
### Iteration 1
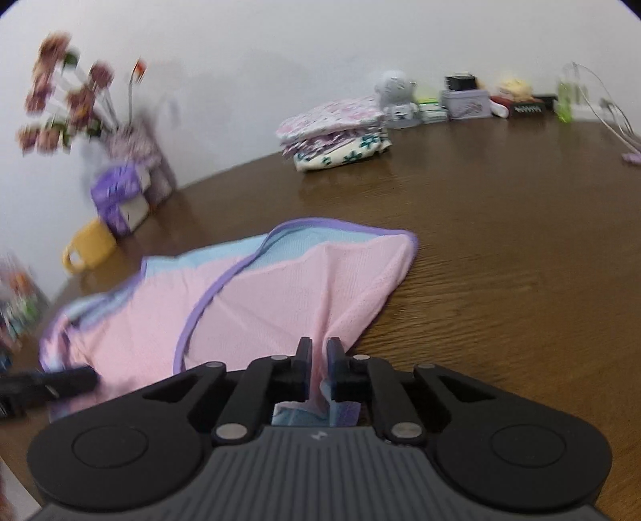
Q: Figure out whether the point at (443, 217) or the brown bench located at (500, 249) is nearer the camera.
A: brown bench located at (500, 249)
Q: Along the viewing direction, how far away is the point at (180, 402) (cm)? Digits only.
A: 6.3
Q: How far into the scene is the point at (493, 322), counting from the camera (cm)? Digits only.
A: 17.6
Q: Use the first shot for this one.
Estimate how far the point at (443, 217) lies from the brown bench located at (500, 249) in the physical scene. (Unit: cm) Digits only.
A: 7.5
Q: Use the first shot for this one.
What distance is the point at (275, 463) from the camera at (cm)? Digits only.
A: 4.7

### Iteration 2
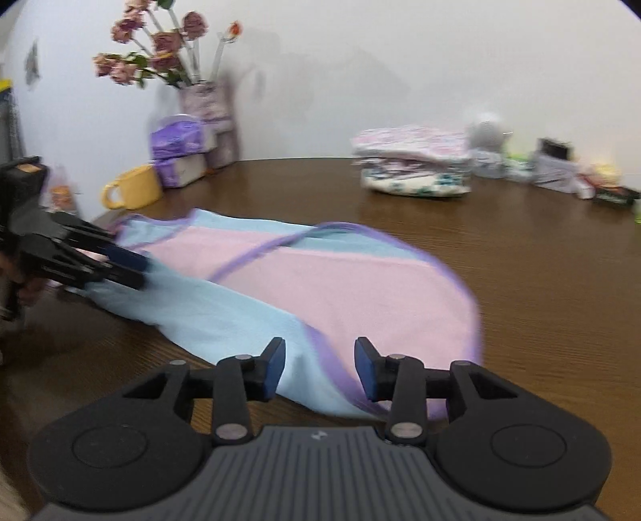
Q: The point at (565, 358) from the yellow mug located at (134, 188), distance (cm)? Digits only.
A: 74.6
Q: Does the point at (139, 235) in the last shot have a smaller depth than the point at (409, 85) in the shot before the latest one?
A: Yes

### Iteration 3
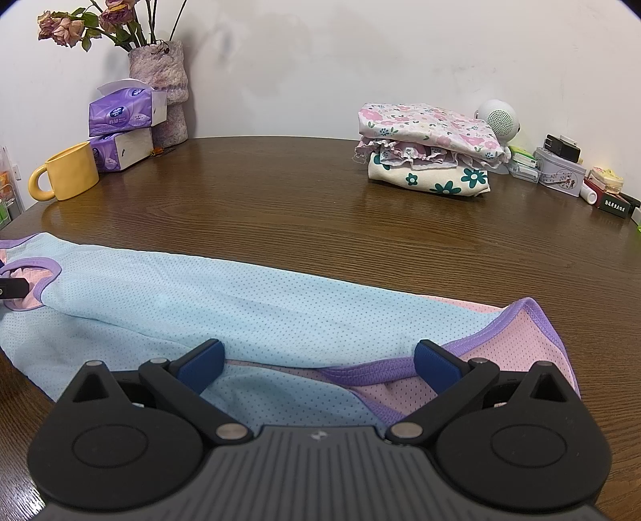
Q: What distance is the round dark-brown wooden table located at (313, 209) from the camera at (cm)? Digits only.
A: 29.8
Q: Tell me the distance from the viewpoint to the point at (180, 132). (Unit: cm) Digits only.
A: 55.7
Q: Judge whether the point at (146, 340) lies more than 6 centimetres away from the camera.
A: Yes
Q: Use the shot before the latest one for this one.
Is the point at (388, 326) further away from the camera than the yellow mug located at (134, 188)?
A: No

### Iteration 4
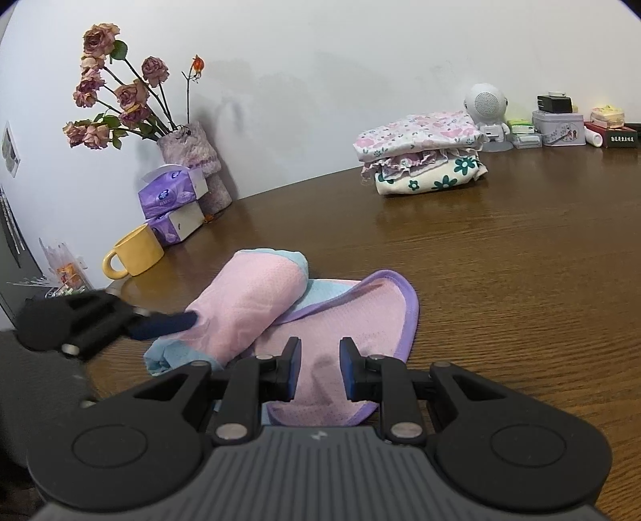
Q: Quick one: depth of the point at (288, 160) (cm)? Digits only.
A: 69.0
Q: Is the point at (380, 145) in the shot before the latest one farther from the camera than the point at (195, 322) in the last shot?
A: Yes
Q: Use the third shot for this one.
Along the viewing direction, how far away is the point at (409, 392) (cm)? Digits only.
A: 13.7
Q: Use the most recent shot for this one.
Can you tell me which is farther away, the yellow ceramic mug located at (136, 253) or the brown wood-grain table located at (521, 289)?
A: yellow ceramic mug
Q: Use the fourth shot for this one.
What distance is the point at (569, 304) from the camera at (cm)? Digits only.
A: 15.6
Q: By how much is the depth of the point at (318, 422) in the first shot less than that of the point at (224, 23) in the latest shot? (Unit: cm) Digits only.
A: 36.6
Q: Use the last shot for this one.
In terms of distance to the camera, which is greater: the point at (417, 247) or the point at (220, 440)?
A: point at (417, 247)
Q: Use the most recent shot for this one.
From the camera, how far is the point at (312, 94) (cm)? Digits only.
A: 58.1
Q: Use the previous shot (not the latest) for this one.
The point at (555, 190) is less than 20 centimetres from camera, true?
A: No
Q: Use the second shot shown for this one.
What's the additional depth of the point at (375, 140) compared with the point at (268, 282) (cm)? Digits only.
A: 14.3
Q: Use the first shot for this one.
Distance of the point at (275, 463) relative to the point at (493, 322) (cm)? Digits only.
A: 17.9
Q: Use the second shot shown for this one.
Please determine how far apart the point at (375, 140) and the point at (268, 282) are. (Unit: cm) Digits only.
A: 29.0
